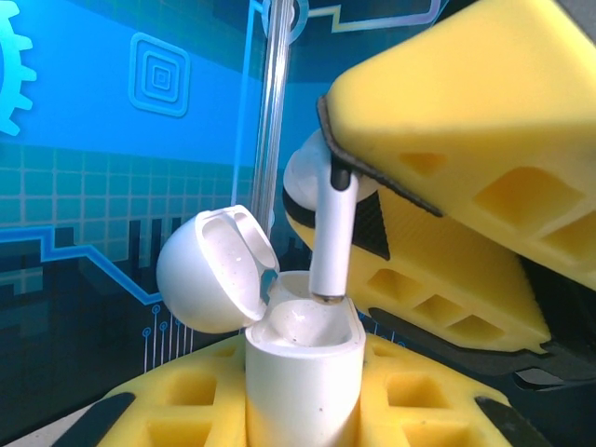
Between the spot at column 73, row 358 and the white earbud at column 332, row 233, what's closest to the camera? the white earbud at column 332, row 233
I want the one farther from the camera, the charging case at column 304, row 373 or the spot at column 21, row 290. the spot at column 21, row 290
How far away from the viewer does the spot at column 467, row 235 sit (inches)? ~3.3 in
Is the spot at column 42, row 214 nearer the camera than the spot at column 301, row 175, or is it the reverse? the spot at column 301, row 175
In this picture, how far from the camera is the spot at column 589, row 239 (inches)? ~2.2 in
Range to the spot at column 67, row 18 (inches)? ~18.7 in
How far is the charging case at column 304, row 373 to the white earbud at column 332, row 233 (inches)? ~0.9 in
